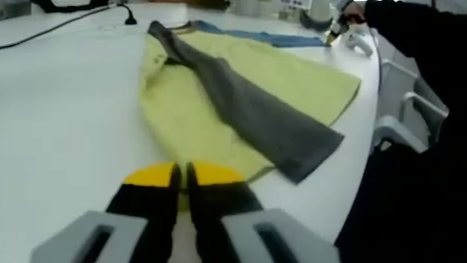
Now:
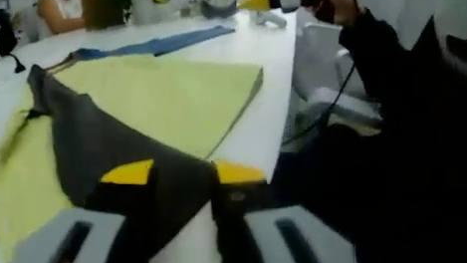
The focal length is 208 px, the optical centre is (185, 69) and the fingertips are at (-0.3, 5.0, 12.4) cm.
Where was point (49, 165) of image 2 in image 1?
[205, 107]
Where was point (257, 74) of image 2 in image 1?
[357, 84]
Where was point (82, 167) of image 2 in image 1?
[241, 113]
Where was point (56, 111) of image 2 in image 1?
[199, 64]
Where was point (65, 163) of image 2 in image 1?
[224, 107]
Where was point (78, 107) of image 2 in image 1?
[220, 66]
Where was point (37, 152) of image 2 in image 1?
[185, 94]
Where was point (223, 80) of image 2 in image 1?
[332, 80]
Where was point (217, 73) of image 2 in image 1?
[328, 74]
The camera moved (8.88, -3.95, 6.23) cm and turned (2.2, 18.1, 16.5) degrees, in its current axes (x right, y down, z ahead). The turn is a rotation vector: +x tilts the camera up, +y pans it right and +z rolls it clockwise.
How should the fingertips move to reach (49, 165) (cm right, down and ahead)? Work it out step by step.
Match in image 1: (205, 107)
Lens distortion: too large to triangulate
Depth by eye ~ 14.5 cm
Right of the camera ~ -12.4 cm
Down from the camera ~ 8.8 cm
From the fingertips = (right, down, depth) - fingertips = (-12.4, 8.8, 14.5) - (-0.3, 5.0, 12.4) = (-12.1, 3.8, 2.1) cm
Between the fingers? no
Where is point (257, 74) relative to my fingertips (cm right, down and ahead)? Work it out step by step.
Match in image 1: (357, 84)
Lens distortion: too large to triangulate
Depth by eye ~ 25.7 cm
Right of the camera ~ 9.3 cm
Down from the camera ~ 0.6 cm
From the fingertips = (right, down, depth) - fingertips = (9.3, 0.6, 25.7) - (-0.3, 5.0, 12.4) = (9.6, -4.4, 13.3) cm
Between the fingers? no
